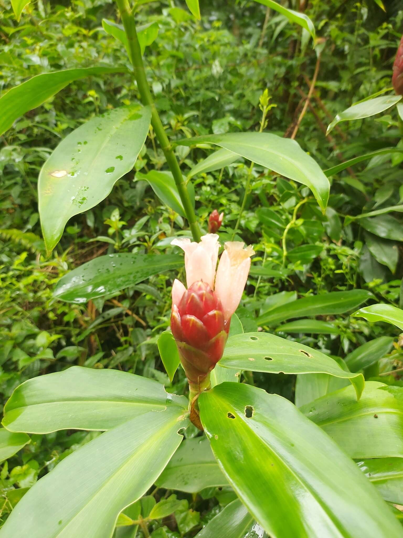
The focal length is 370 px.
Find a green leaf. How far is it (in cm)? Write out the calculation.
Location: (83, 400)
Edges: (4, 408), (183, 397)
Apparent span = sqrt((183 - 4)^2 + (408 - 397)^2) = 179 px
Actual span ≈ 13.8 cm
Distance = focal length * actual span / apparent span = 370 * 13.8 / 179 = 28.5 cm
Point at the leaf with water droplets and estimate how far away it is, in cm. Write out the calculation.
Location: (88, 166)
Edges: (41, 225), (140, 106)
Apparent span = sqrt((140 - 41)^2 + (225 - 106)^2) = 155 px
Actual span ≈ 11.2 cm
Distance = focal length * actual span / apparent span = 370 * 11.2 / 155 = 26.7 cm
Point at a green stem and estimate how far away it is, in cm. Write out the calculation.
Location: (289, 227)
Edges: (282, 264), (304, 198)
Apparent span = sqrt((304 - 282)^2 + (264 - 198)^2) = 70 px
Actual span ≈ 10.3 cm
Distance = focal length * actual span / apparent span = 370 * 10.3 / 70 = 54.4 cm
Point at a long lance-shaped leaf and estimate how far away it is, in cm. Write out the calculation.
Location: (273, 158)
Edges: (180, 140), (329, 183)
Apparent span = sqrt((329 - 180)^2 + (183 - 140)^2) = 155 px
Actual span ≈ 12.6 cm
Distance = focal length * actual span / apparent span = 370 * 12.6 / 155 = 30.1 cm
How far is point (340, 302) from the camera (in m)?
0.443
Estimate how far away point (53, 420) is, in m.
0.268
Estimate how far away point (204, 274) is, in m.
0.242
